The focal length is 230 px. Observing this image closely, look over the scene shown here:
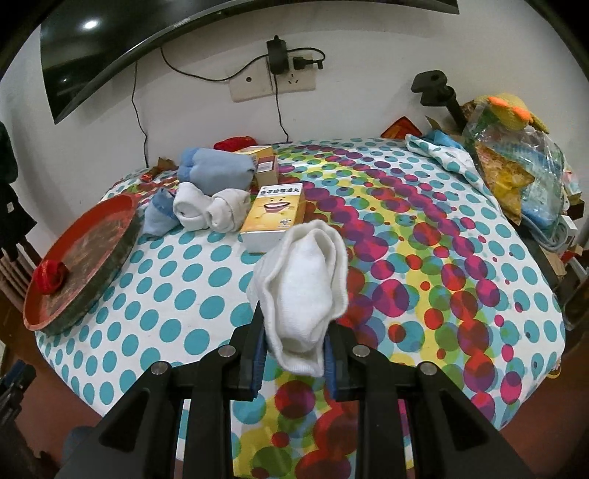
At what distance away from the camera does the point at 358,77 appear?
13.38 inches

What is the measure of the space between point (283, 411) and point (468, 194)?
1.121ft

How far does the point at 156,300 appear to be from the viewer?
20.2 cm

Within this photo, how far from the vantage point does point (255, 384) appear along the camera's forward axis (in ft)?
0.214

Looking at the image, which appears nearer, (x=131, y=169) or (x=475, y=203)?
(x=475, y=203)

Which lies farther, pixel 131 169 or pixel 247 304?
pixel 131 169

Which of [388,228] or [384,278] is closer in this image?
[384,278]

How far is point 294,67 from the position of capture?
1.077ft

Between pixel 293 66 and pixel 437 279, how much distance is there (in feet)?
1.393

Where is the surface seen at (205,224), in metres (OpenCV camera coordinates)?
(-0.107, -0.032, 0.262)

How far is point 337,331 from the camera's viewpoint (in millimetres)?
89

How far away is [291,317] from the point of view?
0.087 m

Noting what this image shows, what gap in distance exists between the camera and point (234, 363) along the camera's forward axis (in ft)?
0.235

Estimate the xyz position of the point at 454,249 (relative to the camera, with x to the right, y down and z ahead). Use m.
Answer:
(0.163, -0.001, 0.188)

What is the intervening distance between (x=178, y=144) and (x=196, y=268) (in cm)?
40.6

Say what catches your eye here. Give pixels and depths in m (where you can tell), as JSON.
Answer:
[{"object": "yellow box", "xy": [274, 216], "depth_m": 0.218}, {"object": "tabletop", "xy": [423, 258], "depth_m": 0.189}, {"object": "white sock", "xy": [303, 290], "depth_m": 0.092}, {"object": "red tray", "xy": [85, 254]}]

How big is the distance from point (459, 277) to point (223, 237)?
0.252m

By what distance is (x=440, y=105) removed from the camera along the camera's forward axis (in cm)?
30.0
